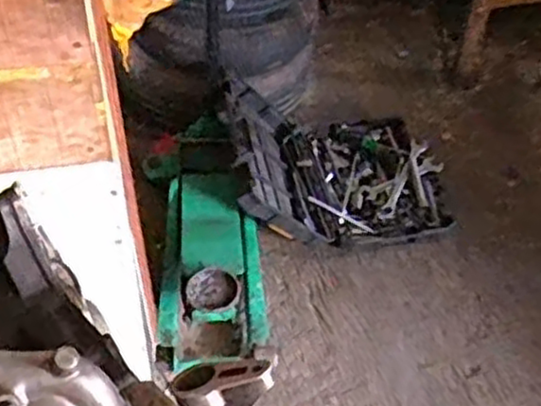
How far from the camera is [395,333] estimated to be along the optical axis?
1602 mm

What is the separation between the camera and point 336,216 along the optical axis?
172.5 cm

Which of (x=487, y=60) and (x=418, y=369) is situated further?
(x=487, y=60)

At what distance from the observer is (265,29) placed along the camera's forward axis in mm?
1762

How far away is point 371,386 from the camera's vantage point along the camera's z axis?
1.499 m

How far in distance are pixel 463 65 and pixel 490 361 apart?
931mm

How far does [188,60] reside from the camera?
1.774 metres

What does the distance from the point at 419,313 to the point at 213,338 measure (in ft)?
1.559

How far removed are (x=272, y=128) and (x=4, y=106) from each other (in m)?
1.020

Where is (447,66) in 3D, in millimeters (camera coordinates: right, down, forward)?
(527, -405, 2093)

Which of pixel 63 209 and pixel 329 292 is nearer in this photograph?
pixel 63 209

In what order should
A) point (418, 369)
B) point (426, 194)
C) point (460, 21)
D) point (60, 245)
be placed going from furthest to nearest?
point (460, 21) → point (426, 194) → point (418, 369) → point (60, 245)

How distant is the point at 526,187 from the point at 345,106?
0.572m

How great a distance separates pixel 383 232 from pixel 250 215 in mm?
368

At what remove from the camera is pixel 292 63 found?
189.4 cm

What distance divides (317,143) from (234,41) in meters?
0.373

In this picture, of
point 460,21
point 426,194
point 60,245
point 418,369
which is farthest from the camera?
point 460,21

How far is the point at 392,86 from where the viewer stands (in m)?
2.113

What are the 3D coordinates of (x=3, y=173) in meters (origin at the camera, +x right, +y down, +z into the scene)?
(-0.351, -0.039, 0.951)

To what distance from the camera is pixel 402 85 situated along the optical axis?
211.2 centimetres

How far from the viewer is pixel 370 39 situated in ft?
6.911

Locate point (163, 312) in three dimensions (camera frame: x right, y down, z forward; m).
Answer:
(-0.222, 0.227, 1.496)

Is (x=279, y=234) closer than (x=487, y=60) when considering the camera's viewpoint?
Yes
